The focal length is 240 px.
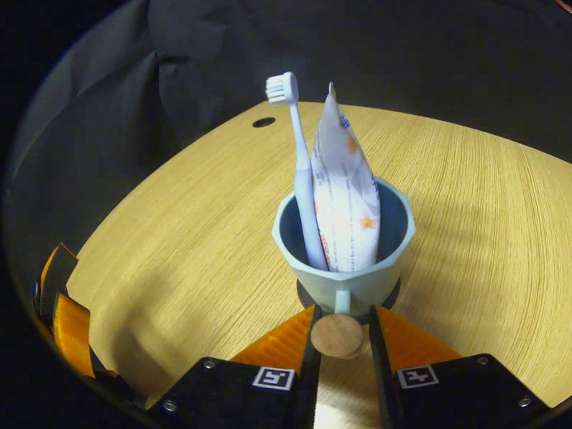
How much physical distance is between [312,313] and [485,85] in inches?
17.20

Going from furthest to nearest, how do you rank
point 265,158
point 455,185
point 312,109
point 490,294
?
point 312,109, point 265,158, point 455,185, point 490,294

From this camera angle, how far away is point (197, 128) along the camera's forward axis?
597 mm

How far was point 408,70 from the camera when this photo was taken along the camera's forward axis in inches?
11.41

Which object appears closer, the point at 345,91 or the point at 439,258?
the point at 439,258

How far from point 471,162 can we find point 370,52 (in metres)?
0.285

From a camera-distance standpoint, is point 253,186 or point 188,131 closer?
point 253,186

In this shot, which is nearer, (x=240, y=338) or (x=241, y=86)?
(x=240, y=338)

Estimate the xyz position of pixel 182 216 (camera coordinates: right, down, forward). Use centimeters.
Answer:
(-15.7, 0.4, 32.2)

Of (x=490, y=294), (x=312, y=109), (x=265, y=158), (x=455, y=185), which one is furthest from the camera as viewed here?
(x=312, y=109)

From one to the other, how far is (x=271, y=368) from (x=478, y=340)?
0.611 ft

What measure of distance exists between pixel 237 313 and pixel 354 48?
48.8cm

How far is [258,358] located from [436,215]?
0.244 metres

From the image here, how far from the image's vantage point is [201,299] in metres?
0.216

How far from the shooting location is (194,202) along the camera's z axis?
0.338 meters

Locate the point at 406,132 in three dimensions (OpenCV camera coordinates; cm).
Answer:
(20.8, -17.0, 35.0)

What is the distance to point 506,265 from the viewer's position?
0.152 metres

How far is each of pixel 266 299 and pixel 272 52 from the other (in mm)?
540

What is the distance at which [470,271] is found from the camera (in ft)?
0.545

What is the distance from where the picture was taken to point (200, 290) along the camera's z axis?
22.5 centimetres

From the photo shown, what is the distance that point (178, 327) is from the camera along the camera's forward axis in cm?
20.0

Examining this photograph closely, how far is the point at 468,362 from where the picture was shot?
4.6cm

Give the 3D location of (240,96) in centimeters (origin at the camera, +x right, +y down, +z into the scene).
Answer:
(-13.9, -34.6, 53.4)
